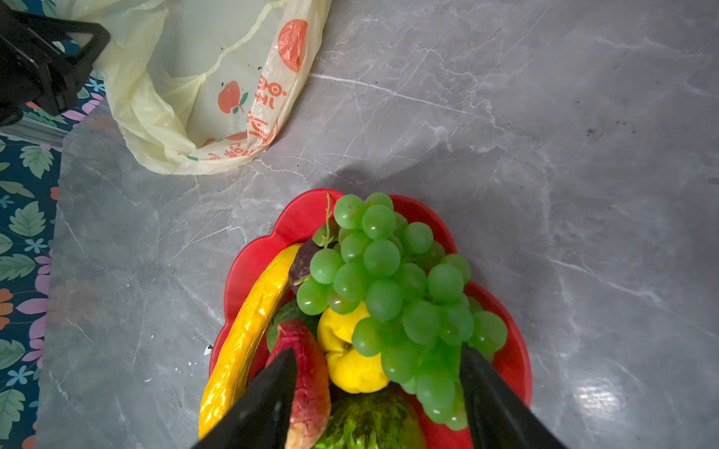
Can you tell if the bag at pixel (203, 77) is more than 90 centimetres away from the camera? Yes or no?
No

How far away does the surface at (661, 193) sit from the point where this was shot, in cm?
15.8 centimetres

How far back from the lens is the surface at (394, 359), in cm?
12.0 centimetres

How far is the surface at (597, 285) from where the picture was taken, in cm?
16.4 centimetres

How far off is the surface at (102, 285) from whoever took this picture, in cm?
43.6 centimetres

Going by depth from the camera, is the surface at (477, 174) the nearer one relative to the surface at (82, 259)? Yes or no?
Yes

